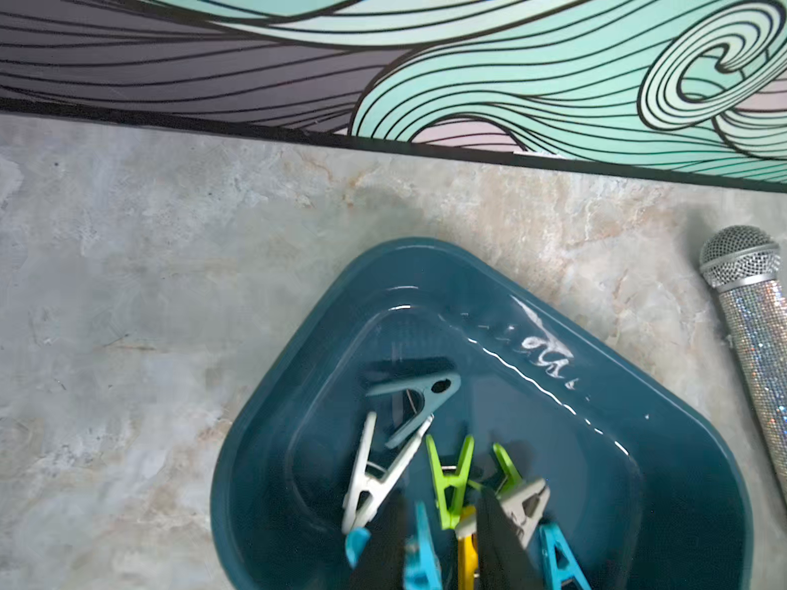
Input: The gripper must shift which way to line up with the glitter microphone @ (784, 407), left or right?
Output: Going by the photo, right.
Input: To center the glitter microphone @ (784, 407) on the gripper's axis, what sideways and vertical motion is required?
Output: Move the gripper 25.6 centimeters right and 8.8 centimeters down.
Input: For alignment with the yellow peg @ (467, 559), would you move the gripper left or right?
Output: Hmm, right.
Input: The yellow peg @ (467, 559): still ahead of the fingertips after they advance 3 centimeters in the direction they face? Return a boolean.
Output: True
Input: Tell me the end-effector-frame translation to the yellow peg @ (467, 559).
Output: In the end effector's own frame, reaching the yellow peg @ (467, 559) takes a move of 1.6 centimeters right, 12.2 centimeters down and 5.0 centimeters forward.
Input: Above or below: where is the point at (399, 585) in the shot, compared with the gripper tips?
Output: In the shot, the point at (399, 585) is below the gripper tips.
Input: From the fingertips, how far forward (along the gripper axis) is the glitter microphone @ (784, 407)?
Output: 12.8 centimeters.
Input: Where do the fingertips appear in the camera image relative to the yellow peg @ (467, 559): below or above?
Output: In the camera image, the fingertips are above the yellow peg @ (467, 559).
